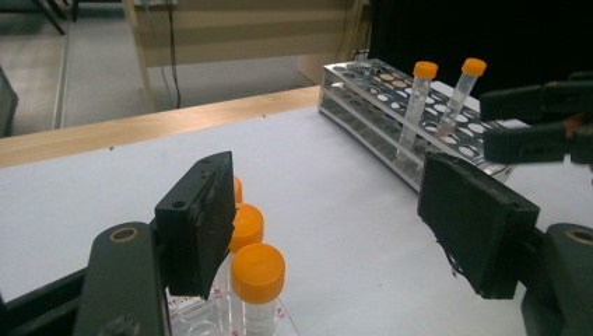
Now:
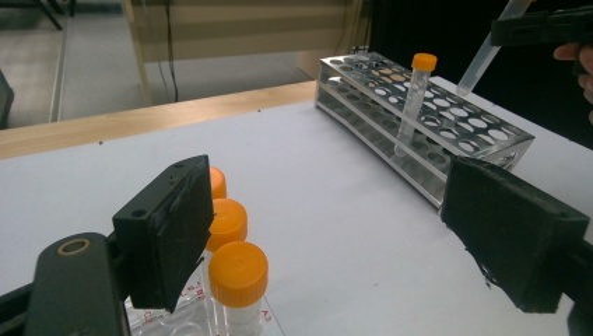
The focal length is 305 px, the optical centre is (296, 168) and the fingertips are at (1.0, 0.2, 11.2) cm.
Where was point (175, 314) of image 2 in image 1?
[191, 312]
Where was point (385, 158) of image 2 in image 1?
[387, 163]
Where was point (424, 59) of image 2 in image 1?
[425, 67]
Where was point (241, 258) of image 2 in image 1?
[260, 258]
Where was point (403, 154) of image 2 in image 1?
[405, 158]
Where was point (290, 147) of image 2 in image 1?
[295, 152]
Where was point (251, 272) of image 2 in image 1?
[270, 271]
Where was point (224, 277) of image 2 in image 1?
[245, 276]
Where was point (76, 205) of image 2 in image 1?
[90, 210]
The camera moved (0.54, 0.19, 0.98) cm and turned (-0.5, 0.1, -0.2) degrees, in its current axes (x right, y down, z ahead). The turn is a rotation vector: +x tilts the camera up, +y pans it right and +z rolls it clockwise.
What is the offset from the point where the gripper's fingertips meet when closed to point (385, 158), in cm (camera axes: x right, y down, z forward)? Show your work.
Match in image 1: (387, 163)
Lens distortion: small
With the camera's turn undone = (387, 163) rotated by (0.5, -0.1, 0.2) degrees = (386, 161)
Disparity in y = 161 − 158 = 3 px, too small to triangulate
Depth ≈ 35.2 cm
Right of the camera = (x − centre x) × depth ÷ focal length = (385 − 296) × 35.2 ÷ 305 = 10.3 cm
Down from the camera = (y − centre y) × depth ÷ focal length = (158 − 168) × 35.2 ÷ 305 = -1.2 cm
From the fingertips = (right, down, depth) − fingertips = (10.3, -1.2, 35.2) − (1.0, 0.2, 11.2) = (9.3, -1.4, 24.0) cm
Would the fingertips close on that exact spot? no
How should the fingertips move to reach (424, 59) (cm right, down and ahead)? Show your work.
Match in image 1: (425, 67)
Lens distortion: small
With the camera's turn undone = (425, 67) rotated by (0.5, -0.1, 0.2) degrees = (425, 65)
Disparity in y = 65 − 59 = 6 px, too small to triangulate
Depth ≈ 28.2 cm
Right of the camera = (x − centre x) × depth ÷ focal length = (424 − 296) × 28.2 ÷ 305 = 11.8 cm
Down from the camera = (y − centre y) × depth ÷ focal length = (59 − 168) × 28.2 ÷ 305 = -10.1 cm
From the fingertips = (right, down, depth) − fingertips = (11.8, -10.1, 28.2) − (1.0, 0.2, 11.2) = (10.8, -10.3, 17.0) cm
Would the fingertips close on that exact spot? no
